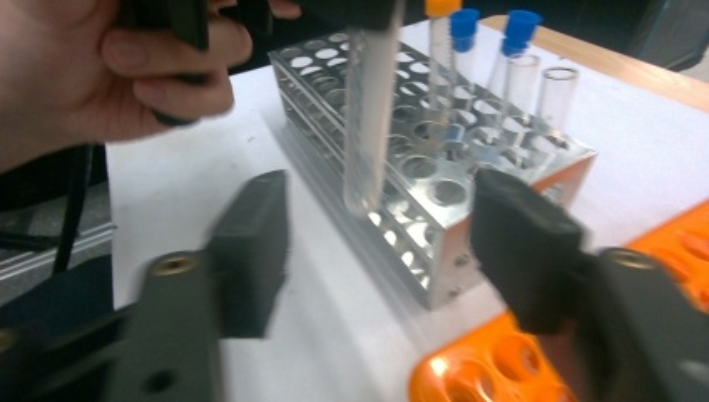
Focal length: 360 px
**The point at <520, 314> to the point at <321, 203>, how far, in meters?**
Approximately 0.212 m.

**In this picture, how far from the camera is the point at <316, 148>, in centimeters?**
Approximately 29.9 cm.

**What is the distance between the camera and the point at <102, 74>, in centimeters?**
Approximately 17.3 cm.

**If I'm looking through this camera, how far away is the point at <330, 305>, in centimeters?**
Approximately 22.0 cm.

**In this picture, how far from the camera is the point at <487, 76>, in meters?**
Approximately 0.404 m.

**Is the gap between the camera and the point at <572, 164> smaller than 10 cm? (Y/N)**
N.

